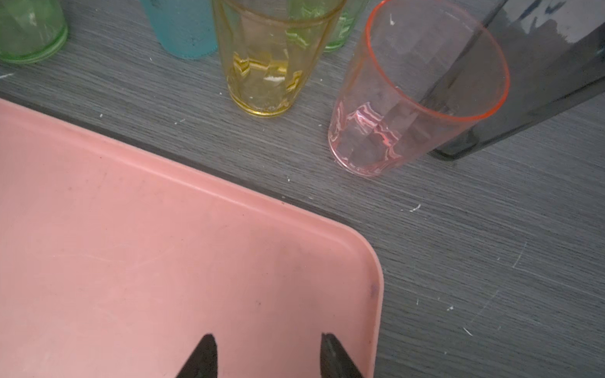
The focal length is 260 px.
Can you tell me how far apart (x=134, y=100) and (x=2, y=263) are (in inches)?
5.24

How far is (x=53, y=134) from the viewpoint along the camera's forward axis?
167 mm

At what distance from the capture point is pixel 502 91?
0.153 metres

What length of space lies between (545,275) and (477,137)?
0.393 ft

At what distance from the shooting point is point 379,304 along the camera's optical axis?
17.3 cm

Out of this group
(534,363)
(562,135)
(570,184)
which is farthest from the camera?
(562,135)

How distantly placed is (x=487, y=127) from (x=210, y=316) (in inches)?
9.00

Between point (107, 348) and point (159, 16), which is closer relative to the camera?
point (107, 348)

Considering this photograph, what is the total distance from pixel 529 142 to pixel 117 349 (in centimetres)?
38.0

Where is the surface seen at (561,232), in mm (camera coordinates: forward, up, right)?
(251, -36, 220)

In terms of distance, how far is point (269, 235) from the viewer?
0.183m

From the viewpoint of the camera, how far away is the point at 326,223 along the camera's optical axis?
7.38 inches

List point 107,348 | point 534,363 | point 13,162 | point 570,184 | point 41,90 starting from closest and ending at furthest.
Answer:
1. point 107,348
2. point 13,162
3. point 41,90
4. point 534,363
5. point 570,184

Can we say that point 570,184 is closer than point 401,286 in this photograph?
No

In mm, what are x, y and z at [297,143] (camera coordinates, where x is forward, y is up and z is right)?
(218, 35, -6)

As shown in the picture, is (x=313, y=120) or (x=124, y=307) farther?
(x=313, y=120)

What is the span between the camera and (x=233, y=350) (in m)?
0.152

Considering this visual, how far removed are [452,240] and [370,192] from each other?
0.240 ft

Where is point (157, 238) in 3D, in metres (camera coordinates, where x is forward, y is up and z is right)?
(0.163, -0.032, -0.098)

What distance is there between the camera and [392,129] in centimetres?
15.6

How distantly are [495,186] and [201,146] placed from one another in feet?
0.843

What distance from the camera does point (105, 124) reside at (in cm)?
18.2

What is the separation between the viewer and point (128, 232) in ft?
0.523
